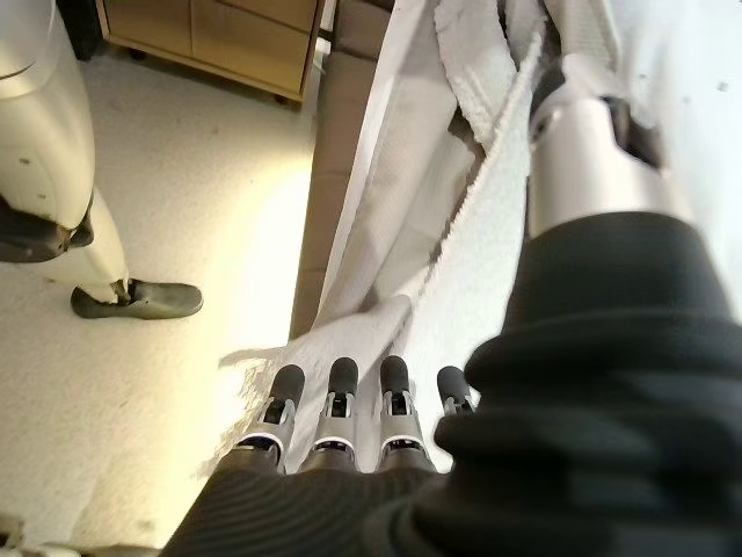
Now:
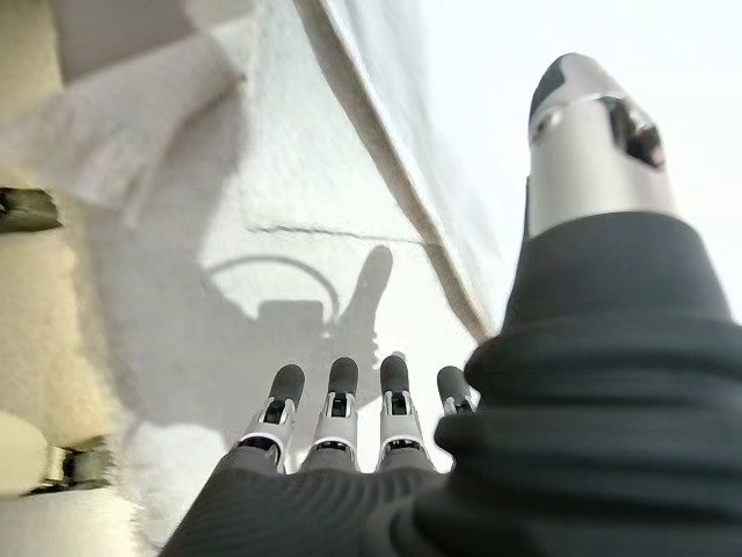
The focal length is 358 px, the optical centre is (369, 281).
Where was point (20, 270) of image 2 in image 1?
[126, 367]
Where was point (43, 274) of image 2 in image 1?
[143, 375]
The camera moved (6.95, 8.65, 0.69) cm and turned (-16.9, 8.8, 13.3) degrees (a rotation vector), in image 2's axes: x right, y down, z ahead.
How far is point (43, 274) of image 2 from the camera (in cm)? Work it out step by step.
Match in image 1: (143, 375)
Lens distortion: small
With the camera's turn undone = (143, 375) rotated by (16.9, -8.8, -13.3) degrees = (92, 330)
Parallax in y = 330 − 274 = 56 px
Pixels from centre = 330 − 281 = 49 px
Depth = (focal length × move down − pixels from centre × move ahead) / parallax = (358 × 8.65 − 49 × 0.69) / 56 = (3096.7 − 33.81) / 56 = 3062.89 / 56 = 54.7 cm
